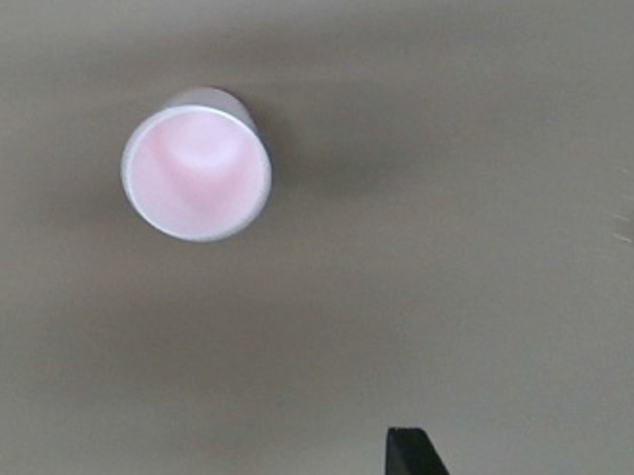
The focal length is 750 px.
**Question:** For alignment with the pink cup at pixel x=194, y=159, how much vertical motion in the tool frame does the gripper need? Answer in cm.
**Answer:** up by 3.5

**Question:** Along the line the hand is pointing, how far ahead of the fingertips does the pink cup at pixel x=194, y=159 lie? Answer in cm. Just the number.
**Answer:** 30.5

